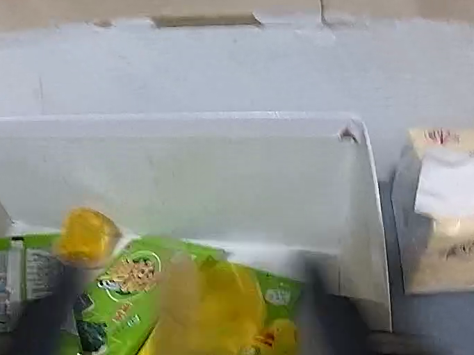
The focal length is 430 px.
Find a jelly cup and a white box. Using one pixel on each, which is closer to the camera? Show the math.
Jelly cup: pixel (90, 238), depth ≈ 30.6 cm
White box: pixel (165, 172), depth ≈ 27.7 cm
Comparison: 27.7 < 30.6
Closer to the camera: white box
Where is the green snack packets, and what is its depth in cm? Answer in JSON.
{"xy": [118, 317], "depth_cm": 25.1}
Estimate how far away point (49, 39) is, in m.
0.380
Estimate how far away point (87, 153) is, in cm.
28.0
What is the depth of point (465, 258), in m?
0.218
